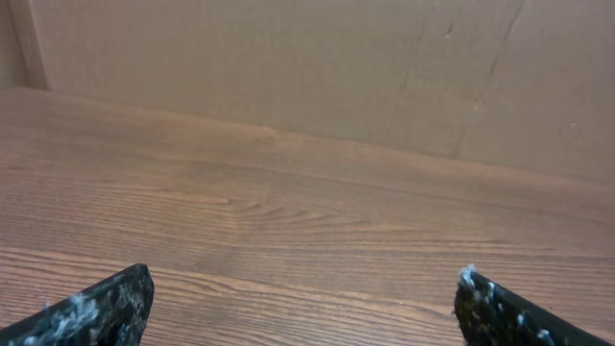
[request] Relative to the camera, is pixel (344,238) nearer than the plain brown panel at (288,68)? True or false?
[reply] True
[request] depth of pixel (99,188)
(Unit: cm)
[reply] 37.5 centimeters
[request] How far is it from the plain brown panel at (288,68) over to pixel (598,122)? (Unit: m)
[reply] 0.594 meters
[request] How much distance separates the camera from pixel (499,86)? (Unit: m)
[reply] 0.564 meters
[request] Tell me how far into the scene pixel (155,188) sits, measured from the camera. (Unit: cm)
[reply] 39.2 centimeters
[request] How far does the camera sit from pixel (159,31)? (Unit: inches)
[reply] 21.1 inches
